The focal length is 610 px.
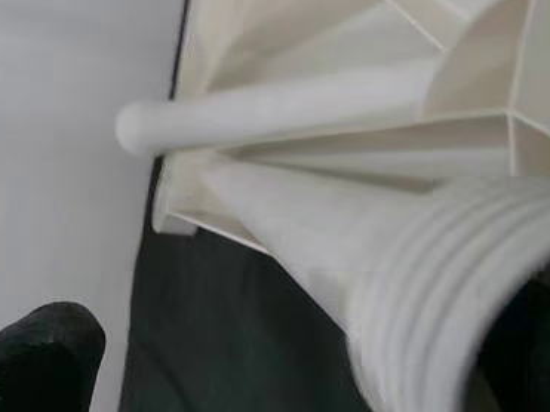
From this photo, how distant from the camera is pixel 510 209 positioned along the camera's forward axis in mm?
76

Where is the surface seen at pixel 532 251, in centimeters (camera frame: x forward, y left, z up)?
(7.0, -2.9, -0.5)

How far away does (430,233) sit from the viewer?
80 millimetres

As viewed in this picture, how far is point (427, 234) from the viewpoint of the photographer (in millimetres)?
80

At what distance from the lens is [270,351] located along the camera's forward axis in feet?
1.034

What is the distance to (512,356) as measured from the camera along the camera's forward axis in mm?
81

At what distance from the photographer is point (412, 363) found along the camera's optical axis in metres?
0.071

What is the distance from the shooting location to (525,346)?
0.258 feet

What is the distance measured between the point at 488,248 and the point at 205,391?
37.8 cm

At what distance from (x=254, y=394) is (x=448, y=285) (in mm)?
274

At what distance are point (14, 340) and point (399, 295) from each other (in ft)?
0.165

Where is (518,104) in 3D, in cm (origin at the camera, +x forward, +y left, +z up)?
(10.0, -3.9, 1.6)

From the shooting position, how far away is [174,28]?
76.3 centimetres

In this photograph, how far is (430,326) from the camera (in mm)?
71

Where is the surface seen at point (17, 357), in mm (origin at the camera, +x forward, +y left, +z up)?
(73, 32, -19)
